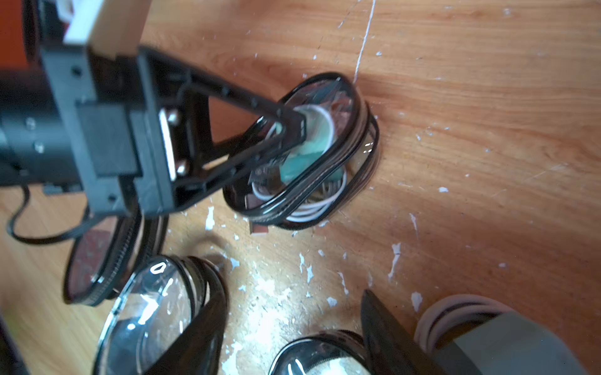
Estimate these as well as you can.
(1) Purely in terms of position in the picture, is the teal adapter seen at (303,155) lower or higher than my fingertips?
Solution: higher
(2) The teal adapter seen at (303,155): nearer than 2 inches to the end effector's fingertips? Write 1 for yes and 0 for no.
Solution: 0
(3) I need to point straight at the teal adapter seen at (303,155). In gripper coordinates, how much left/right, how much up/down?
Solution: right by 0.2 inches / up by 1.7 inches
